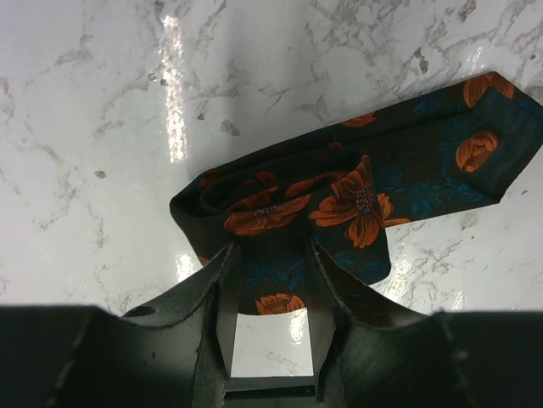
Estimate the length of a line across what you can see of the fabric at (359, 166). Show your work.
Real span ~ 6.8 cm
Opposite edges: (344, 122), (387, 248)
Span in the image = sqrt((387 - 344)**2 + (248 - 122)**2) = 133 px
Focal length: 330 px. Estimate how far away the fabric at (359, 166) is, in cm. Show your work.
Depth = focal length * real span / span in the image = 330 * 6.8 / 133 = 16.9 cm
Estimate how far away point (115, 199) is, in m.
0.19
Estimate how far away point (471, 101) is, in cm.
16.9
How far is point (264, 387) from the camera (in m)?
0.29
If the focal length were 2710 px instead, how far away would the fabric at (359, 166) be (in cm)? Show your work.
Depth = focal length * real span / span in the image = 2710 * 6.8 / 133 = 138.6 cm
